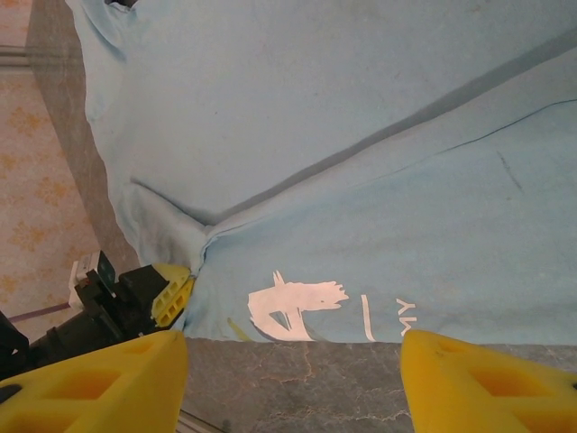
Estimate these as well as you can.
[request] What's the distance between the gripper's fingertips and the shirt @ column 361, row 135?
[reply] 6.0 inches
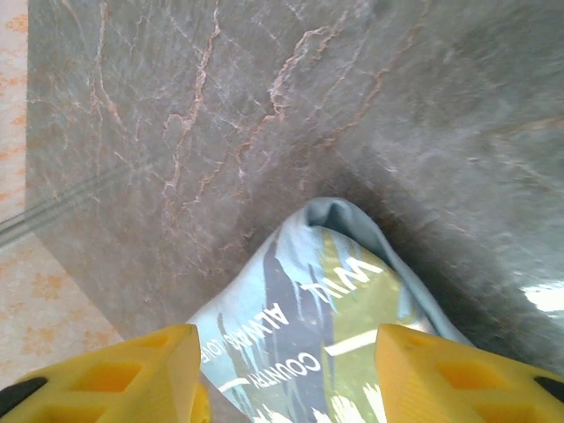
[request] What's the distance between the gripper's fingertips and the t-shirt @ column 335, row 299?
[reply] 2.2 inches
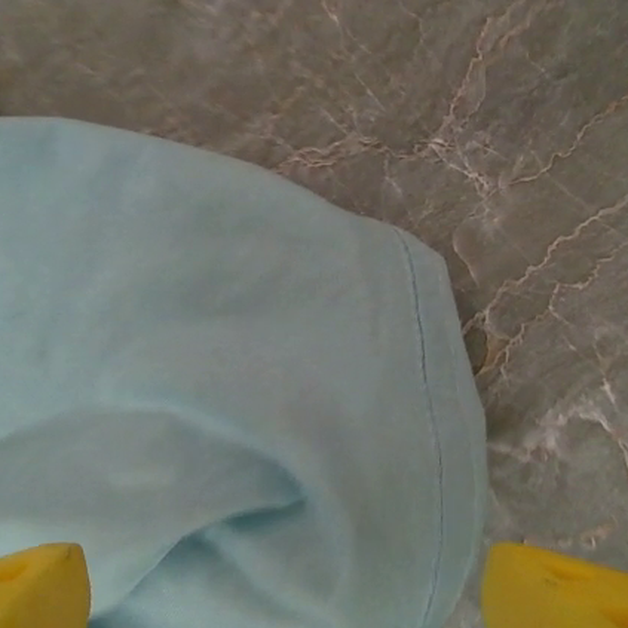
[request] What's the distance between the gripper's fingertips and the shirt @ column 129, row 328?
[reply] 3.3 inches
